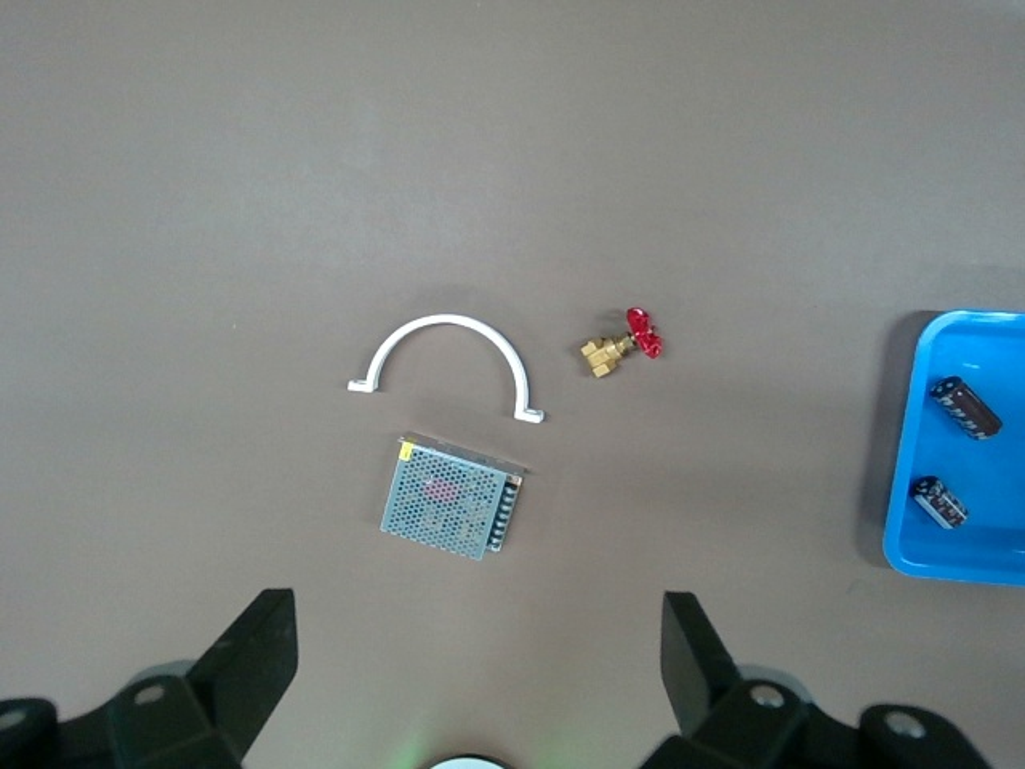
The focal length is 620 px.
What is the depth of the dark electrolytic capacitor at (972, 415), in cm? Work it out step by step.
Actual size ~ 6.9 cm
Edges: (938, 381), (992, 435)
Size in the image = sqrt((992 - 938)**2 + (435 - 381)**2) = 76 px
Distance from the camera = focal length * actual size / size in the image = 620 * 6.9 / 76 = 56.3 cm
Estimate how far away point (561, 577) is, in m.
0.669
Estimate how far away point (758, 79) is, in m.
0.575
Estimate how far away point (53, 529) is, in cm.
70.4
